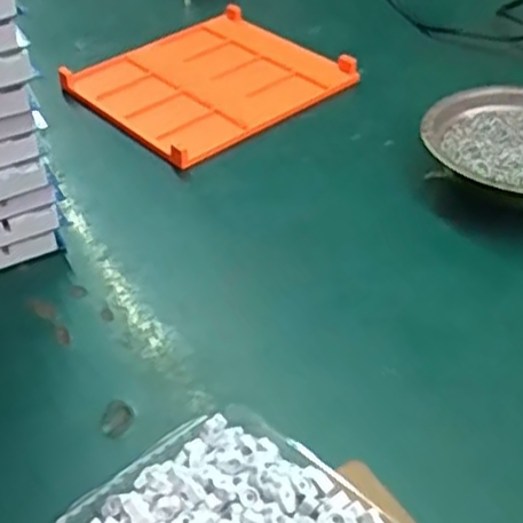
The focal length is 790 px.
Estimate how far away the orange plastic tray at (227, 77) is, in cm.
67.6
